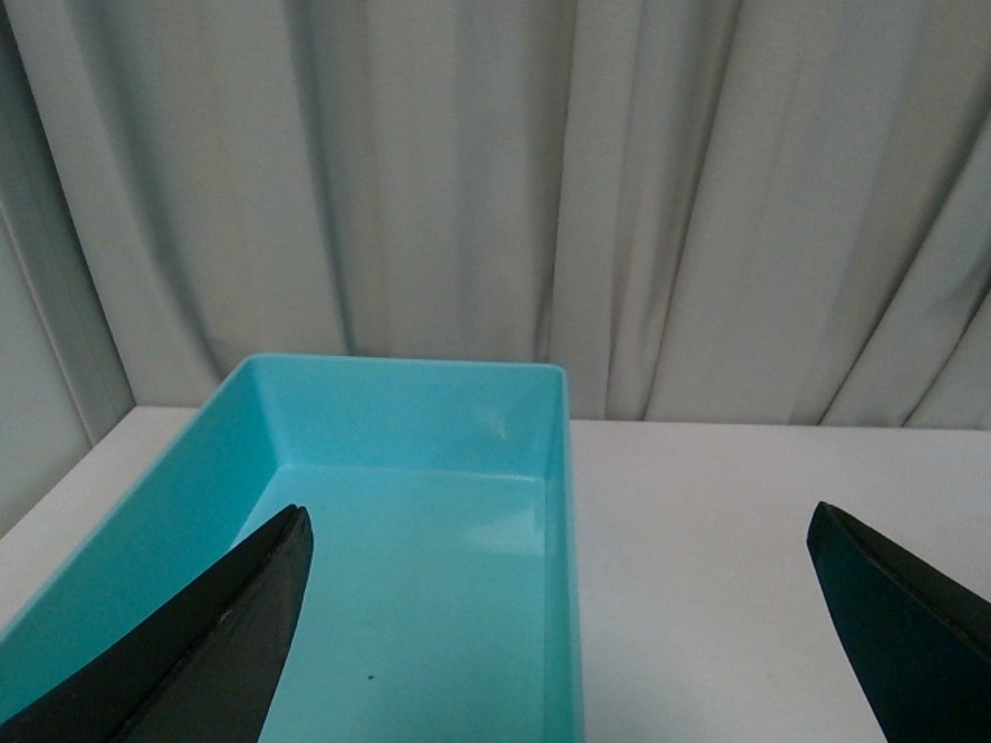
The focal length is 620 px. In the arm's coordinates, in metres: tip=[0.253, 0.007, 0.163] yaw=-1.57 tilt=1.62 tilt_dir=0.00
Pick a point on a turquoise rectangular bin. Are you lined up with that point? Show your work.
Turquoise rectangular bin: at (428, 468)
Spot straight below the gripper: below the image
Offset right in the image ≈ -0.057 m
Offset up in the image ≈ 0.331 m
Image right, in the arm's axes = (cos(yaw), sin(yaw)) = (cos(-1.57), sin(-1.57)) = (0.001, -1.000)
Image up, in the arm's axes = (-sin(yaw), cos(yaw)) = (1.000, 0.001)
Move = offset right × image right + offset up × image up = -0.057 × (0.001, -1.000) + 0.331 × (1.000, 0.001) = (0.331, 0.057) m
Goal = tip + move = (0.253, 0.007) + (0.331, 0.057) = (0.584, 0.064) m
Distance to move = √(0.331² + 0.057²) = 0.336 m
Lined up (within 0.02 m)? 0.336 ≥ 0.02, so no
